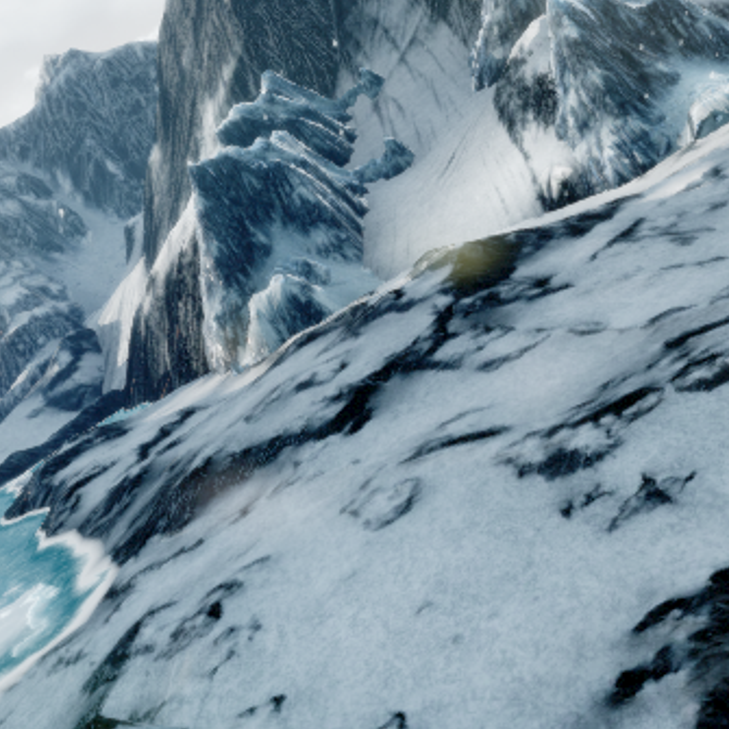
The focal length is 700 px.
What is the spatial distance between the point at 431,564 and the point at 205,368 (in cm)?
2249

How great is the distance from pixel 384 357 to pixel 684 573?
8.27 metres

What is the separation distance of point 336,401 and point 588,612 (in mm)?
7524

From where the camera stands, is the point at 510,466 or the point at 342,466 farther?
the point at 342,466

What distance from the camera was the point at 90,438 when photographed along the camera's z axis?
24018mm

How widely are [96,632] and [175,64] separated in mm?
44609

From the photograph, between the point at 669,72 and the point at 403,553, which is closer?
the point at 403,553

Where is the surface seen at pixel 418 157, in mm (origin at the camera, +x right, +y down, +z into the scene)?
(2281, -8740, 29324)

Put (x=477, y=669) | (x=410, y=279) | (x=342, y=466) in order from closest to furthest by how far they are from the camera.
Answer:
(x=477, y=669) < (x=342, y=466) < (x=410, y=279)

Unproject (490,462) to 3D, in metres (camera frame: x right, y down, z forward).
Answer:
(1.26, 0.97, 6.96)

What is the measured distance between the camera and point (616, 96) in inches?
813

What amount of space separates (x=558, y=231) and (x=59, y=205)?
62097 mm

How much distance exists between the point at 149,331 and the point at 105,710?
1055 inches

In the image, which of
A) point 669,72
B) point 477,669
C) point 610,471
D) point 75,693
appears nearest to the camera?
point 477,669

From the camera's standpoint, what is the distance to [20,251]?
6242 cm

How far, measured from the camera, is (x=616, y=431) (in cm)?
595

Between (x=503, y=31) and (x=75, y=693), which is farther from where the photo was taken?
(x=503, y=31)

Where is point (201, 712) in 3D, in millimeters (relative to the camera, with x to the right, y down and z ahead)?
(-1285, 2731, 5489)

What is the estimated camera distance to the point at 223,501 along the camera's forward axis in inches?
434

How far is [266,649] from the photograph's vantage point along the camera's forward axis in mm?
5944

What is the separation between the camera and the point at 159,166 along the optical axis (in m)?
46.3

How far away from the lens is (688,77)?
809 inches

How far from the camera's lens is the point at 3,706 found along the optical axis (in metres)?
8.72
